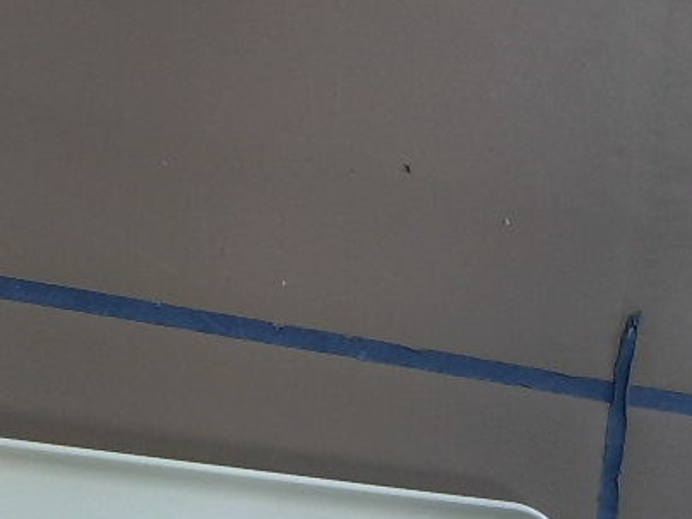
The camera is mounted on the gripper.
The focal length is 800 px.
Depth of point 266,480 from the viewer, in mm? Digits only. 347
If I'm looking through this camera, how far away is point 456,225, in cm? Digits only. 38.4
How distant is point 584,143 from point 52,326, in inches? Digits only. 10.5
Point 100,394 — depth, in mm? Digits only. 340
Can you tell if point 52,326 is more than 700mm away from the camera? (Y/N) N
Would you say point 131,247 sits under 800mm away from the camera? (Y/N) Y
